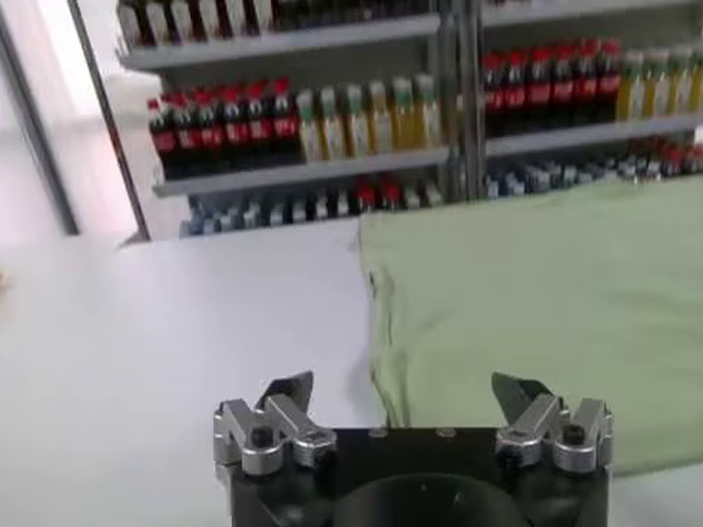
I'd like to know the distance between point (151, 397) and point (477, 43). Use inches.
I'd say 48.4 inches.

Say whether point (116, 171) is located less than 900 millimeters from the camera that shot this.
No.

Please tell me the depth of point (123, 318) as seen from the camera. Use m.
The camera is 0.472 meters from point (123, 318).

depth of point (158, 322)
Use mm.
Somewhere near 454 millimeters.

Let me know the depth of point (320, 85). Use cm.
It's 166.3 centimeters away.

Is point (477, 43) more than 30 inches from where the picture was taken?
Yes.

